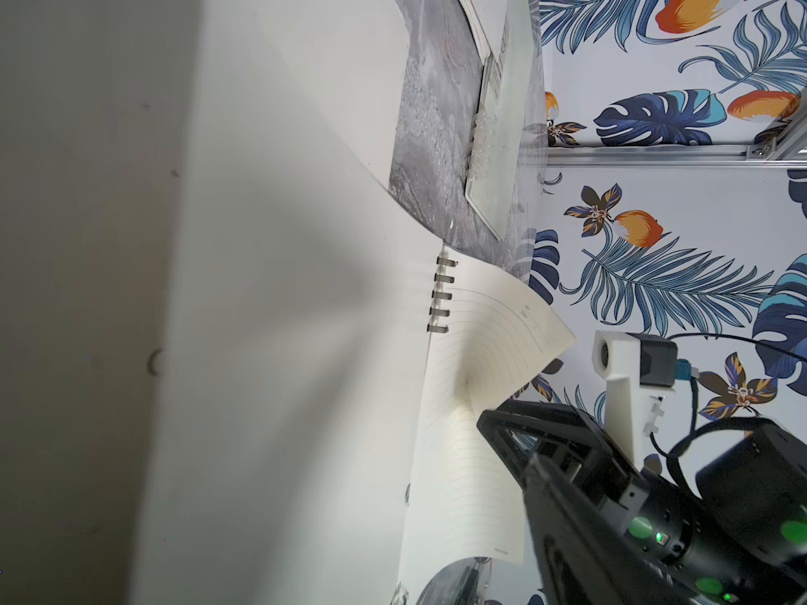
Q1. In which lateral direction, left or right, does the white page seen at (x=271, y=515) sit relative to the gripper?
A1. Left.

